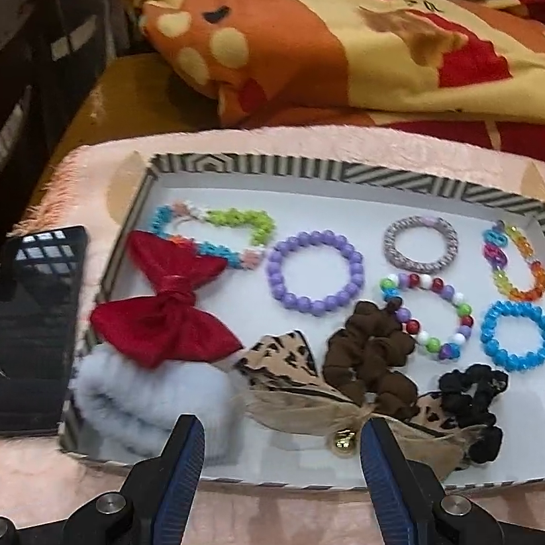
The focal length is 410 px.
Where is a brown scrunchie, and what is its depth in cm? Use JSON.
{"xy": [371, 342], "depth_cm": 22.4}
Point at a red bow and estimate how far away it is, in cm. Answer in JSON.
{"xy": [154, 330], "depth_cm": 20.2}
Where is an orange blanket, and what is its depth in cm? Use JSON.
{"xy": [291, 46], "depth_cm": 26.3}
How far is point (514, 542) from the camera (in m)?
0.068
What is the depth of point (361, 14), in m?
0.298
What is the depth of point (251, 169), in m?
0.291
